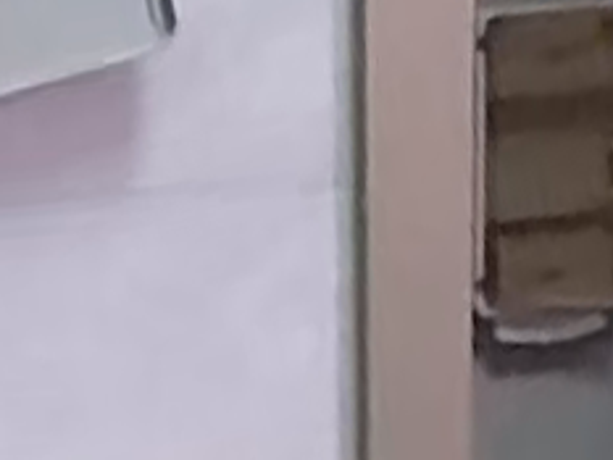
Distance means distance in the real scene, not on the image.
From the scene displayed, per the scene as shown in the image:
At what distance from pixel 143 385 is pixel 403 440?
0.186 m

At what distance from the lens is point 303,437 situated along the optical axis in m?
0.866

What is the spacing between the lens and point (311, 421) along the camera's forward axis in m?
0.863

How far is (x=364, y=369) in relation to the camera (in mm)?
882

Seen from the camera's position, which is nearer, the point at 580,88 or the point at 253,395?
the point at 253,395

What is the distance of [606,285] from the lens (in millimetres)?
2177

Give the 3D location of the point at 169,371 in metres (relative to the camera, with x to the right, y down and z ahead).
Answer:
(-0.063, 0.065, 0.832)

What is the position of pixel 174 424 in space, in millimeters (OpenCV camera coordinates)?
(-61, 91, 840)

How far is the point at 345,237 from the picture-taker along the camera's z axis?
0.848 meters

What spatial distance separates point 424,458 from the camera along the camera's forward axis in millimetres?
988

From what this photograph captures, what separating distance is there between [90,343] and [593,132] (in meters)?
1.315

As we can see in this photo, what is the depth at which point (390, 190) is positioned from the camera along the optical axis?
2.853 ft

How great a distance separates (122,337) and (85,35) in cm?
14.1

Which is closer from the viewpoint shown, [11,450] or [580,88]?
[11,450]

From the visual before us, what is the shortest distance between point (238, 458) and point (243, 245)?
0.343ft

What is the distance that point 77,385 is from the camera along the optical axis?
819mm

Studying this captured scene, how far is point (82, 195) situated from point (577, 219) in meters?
1.363

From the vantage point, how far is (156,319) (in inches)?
32.25

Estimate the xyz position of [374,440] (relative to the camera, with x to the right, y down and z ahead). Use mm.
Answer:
(34, 107, 930)

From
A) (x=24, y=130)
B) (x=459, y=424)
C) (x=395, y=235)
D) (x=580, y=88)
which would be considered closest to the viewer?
(x=24, y=130)

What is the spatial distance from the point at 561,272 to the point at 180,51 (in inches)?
54.79

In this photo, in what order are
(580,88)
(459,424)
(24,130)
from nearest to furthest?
(24,130) < (459,424) < (580,88)
